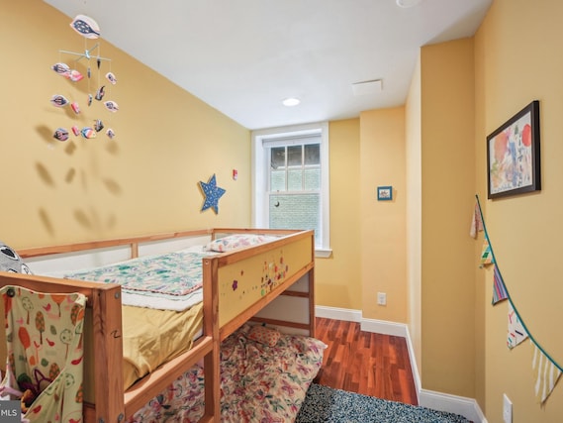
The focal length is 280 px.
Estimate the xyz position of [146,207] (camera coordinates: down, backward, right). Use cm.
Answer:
(-3, -207, -103)

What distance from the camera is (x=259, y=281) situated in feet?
4.44

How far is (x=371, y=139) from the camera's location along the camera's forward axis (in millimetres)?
3015

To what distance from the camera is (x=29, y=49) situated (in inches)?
53.1

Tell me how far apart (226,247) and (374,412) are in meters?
1.49

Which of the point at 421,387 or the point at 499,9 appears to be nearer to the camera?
the point at 499,9

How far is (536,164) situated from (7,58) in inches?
91.6

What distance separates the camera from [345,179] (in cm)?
330

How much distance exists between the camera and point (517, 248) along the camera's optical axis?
1.22 metres

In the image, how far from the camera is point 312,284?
229 cm

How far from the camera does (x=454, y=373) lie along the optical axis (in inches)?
70.2

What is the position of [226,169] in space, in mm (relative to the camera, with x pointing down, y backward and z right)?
(-475, -3139, -639)

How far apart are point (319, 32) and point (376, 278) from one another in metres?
2.35

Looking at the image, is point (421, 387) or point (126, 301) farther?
point (421, 387)

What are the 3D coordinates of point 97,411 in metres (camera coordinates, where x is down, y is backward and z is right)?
(0.44, -0.59, -0.40)

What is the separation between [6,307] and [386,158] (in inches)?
118

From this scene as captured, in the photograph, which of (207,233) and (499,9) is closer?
(499,9)

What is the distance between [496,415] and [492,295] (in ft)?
1.95

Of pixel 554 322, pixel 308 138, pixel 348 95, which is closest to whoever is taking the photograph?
pixel 554 322

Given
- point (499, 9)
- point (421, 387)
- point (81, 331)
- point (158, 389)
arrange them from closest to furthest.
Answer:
point (81, 331) < point (158, 389) < point (499, 9) < point (421, 387)

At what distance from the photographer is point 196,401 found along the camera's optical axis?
1.42 meters

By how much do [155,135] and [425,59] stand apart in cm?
199

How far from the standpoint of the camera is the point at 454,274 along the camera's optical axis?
1774mm
